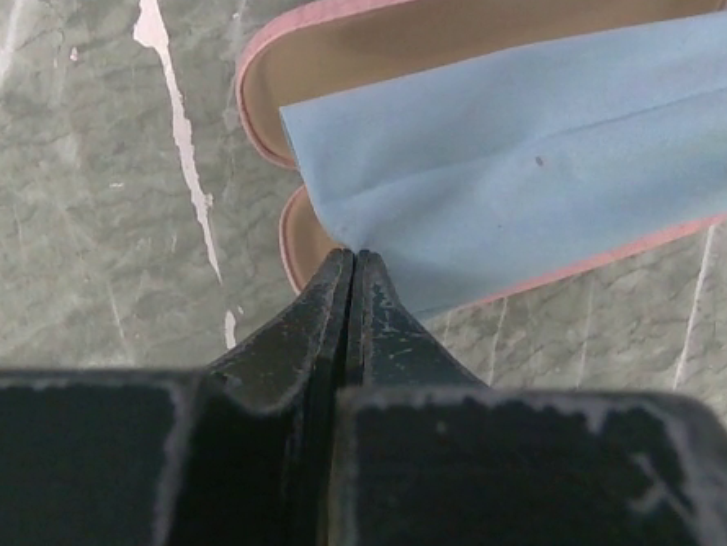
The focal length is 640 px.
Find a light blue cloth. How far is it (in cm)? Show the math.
Position in the image: (489, 172)
Endpoints: (530, 44), (586, 258)
Apparent size = sqrt((586 - 530)^2 + (258 - 44)^2) = 221 px
Actual size: about 5.4 cm
Depth = focal length * actual size / apparent size = 640 * 5.4 / 221 = 15.6 cm
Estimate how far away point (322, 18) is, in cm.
16.7
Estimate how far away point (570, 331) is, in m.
0.237
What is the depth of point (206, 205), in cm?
21.7
